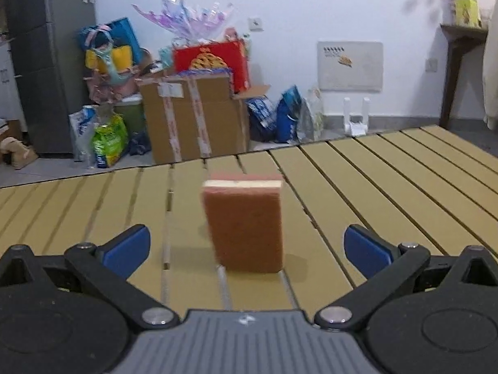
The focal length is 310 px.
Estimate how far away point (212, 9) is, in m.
1.89
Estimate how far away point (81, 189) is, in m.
0.48
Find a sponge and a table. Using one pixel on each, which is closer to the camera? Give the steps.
Sponge: pixel (243, 224), depth ~ 26.7 cm
Table: pixel (391, 189), depth ~ 40.2 cm
Depths: 26.7 < 40.2
Closer: sponge
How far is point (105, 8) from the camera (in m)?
2.00
